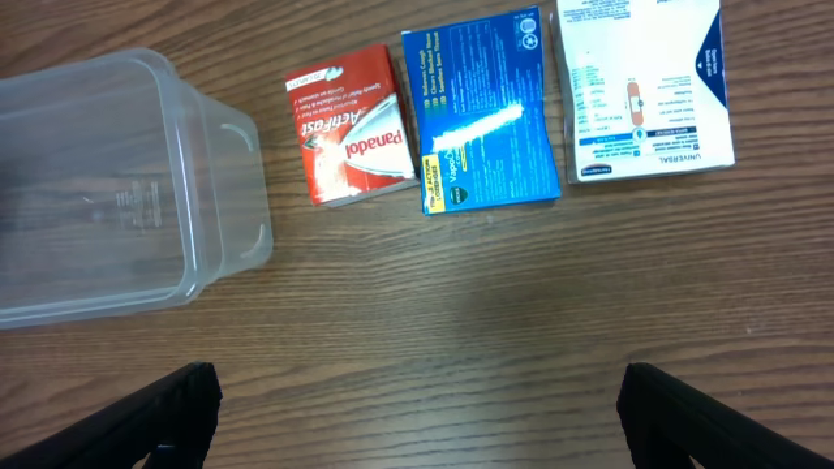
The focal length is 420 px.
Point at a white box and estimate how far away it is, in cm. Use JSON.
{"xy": [641, 85], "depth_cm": 22.4}
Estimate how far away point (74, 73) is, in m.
0.216
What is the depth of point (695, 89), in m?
0.221
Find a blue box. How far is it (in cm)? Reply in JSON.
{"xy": [481, 111], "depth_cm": 24.7}
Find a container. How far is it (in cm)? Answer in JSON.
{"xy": [117, 196], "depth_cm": 33.4}
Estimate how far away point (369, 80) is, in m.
0.262
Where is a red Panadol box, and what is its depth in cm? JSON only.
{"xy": [348, 124], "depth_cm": 26.5}
